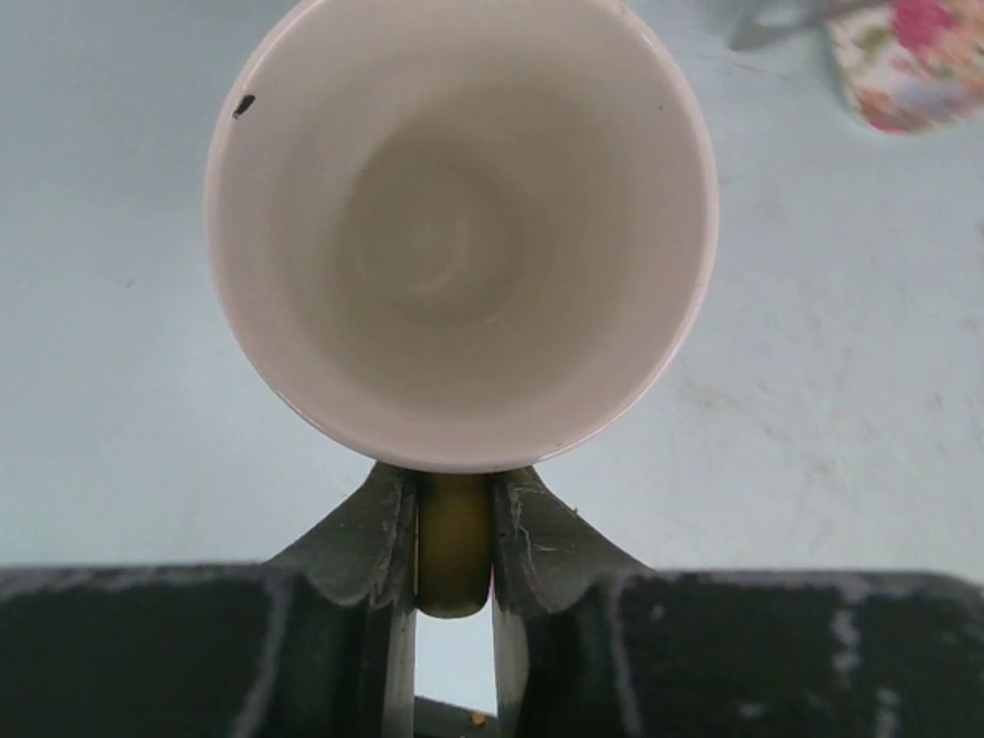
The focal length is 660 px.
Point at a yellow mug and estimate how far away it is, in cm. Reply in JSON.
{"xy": [463, 229], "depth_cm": 14.9}
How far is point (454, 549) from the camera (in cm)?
11.2
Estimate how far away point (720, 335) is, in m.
0.292
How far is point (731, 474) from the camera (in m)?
0.295
